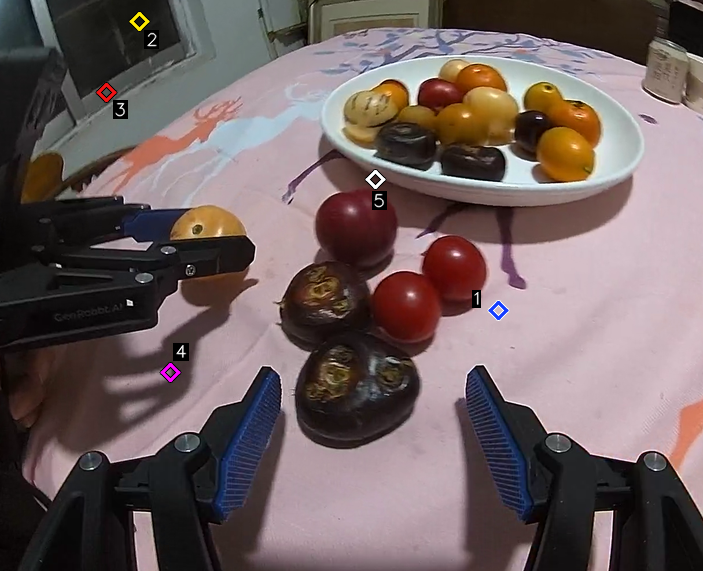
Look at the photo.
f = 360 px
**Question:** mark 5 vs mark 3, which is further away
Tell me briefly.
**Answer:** Mark 3 is more distant.

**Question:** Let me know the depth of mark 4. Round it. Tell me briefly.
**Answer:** Approximately 16 centimeters.

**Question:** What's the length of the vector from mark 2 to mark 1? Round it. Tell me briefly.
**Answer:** I'd say 157 centimeters.

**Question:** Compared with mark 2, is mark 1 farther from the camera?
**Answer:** no

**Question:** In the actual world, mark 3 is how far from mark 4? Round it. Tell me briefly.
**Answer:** It comes to 134 centimeters.

